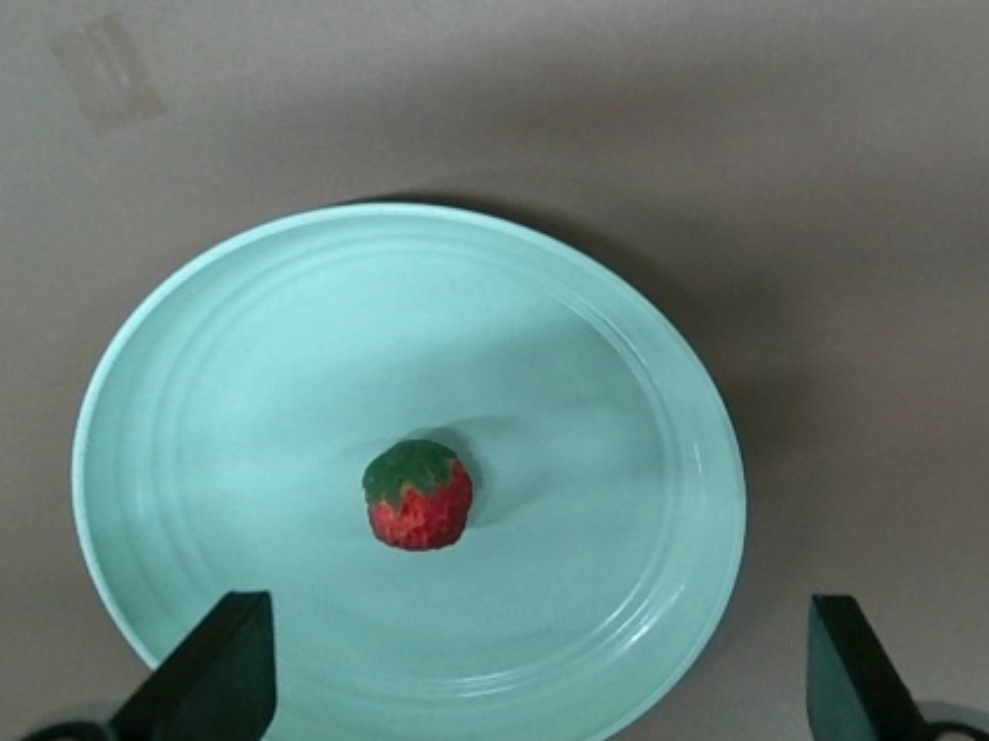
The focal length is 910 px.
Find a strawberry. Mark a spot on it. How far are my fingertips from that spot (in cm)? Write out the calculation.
Where the fingertips would meet: at (544, 614), depth ~ 16.4 cm
Strawberry: at (419, 489), depth ~ 26.0 cm
Forward = object depth - fingertip depth = 26.0 - 16.4 = 9.6 cm
Right of the fingertips ~ -4.2 cm
Down from the fingertips ~ 0.0 cm
Distance = sqrt(forward**2 + right**2 + down**2) = sqrt(9.6**2 + (-4.2)**2 + 0.0**2) = 10.5 cm
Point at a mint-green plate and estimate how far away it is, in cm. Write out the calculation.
Location: (330, 333)
Edge pixels: (147, 300), (676, 681)
Span in pixels = sqrt((676 - 147)**2 + (681 - 300)**2) = 652 px
True span ~ 19.4 cm
Depth = focal length * true span / span in pixels = 910 * 19.4 / 652 = 27.1 cm
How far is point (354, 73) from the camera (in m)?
0.25
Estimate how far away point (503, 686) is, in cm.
30.5
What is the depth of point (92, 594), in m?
0.30
